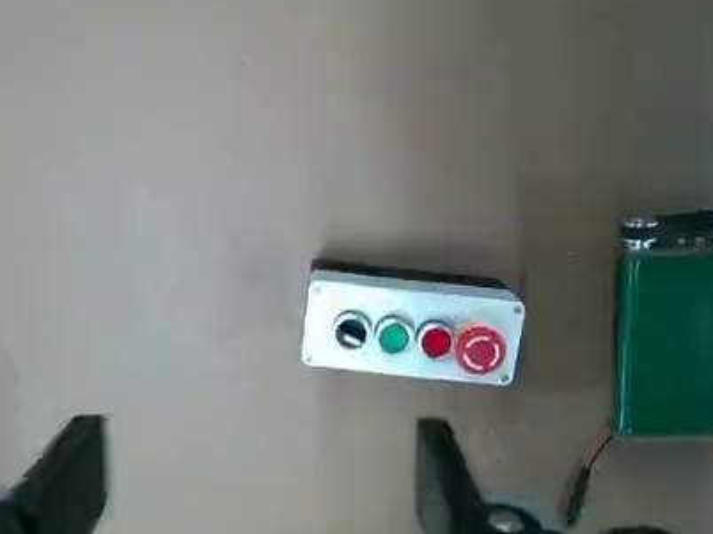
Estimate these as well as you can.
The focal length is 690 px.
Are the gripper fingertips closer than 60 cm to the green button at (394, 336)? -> yep
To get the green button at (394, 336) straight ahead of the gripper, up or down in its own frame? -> down
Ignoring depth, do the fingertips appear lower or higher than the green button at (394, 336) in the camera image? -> lower
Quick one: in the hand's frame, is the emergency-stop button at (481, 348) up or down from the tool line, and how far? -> down: 9.5 cm
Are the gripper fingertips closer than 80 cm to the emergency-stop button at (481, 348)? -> yep
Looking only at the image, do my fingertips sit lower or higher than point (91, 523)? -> higher
